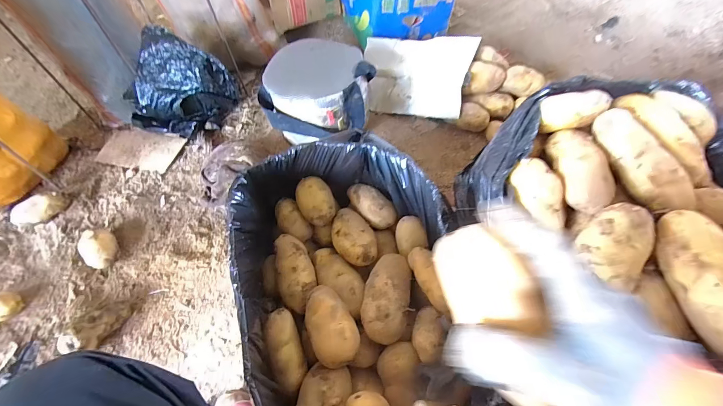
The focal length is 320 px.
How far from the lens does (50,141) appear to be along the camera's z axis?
875 millimetres

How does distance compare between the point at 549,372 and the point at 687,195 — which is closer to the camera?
the point at 549,372

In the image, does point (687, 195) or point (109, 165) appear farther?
point (109, 165)

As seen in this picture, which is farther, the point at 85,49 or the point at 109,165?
the point at 109,165

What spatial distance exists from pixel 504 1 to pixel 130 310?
1.637 meters

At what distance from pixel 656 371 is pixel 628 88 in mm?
542

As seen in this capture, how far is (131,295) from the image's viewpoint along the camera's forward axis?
73.1 centimetres

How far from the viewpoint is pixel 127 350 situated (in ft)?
2.200

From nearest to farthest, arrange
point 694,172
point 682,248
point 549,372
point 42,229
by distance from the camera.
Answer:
point 549,372 < point 682,248 < point 694,172 < point 42,229

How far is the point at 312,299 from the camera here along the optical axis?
482 mm

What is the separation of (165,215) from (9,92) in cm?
75.5

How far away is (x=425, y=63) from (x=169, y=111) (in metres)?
0.730

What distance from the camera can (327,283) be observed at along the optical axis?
1.739 feet

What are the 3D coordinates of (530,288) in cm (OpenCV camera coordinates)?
(11.1, 5.7, 20.9)

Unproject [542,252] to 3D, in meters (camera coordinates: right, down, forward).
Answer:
(0.119, 0.033, 0.209)

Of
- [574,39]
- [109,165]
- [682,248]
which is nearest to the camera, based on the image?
[682,248]

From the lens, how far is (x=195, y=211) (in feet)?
2.714

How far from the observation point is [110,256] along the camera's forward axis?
2.397 feet

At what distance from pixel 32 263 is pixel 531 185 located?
3.508 ft

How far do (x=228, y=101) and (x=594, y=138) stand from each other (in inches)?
33.89

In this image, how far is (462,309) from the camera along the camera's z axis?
0.228 m

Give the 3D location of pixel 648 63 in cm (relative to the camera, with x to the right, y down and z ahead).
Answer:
(94.6, -45.9, 104.8)

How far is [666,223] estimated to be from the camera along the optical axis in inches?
15.55
